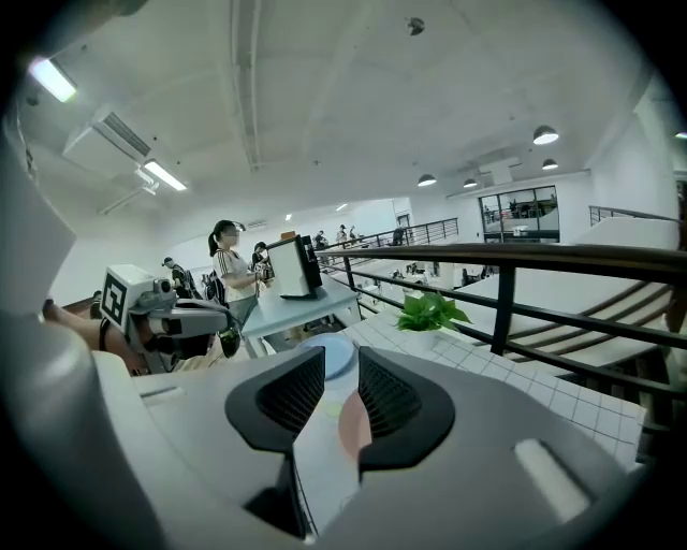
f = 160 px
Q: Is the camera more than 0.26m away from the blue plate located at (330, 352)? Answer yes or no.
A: yes
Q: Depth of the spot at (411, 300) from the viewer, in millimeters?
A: ~517mm
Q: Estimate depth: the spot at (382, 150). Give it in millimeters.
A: ~3793mm
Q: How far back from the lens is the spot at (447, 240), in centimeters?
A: ~603.6cm
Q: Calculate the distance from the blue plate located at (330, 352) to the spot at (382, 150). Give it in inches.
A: ~192.8in
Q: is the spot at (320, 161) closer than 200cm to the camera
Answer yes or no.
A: no
